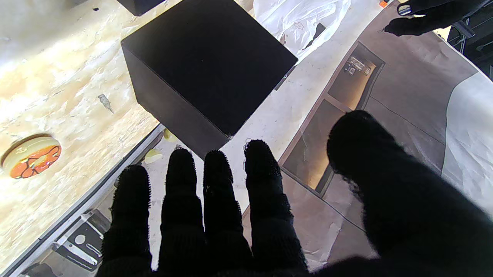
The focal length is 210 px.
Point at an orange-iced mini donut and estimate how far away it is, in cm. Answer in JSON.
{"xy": [33, 156], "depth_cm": 19.6}
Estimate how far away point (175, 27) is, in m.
0.222
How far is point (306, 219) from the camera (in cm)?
54.9
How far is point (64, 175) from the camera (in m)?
0.312
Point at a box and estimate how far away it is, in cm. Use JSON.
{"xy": [208, 65], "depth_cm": 22.2}
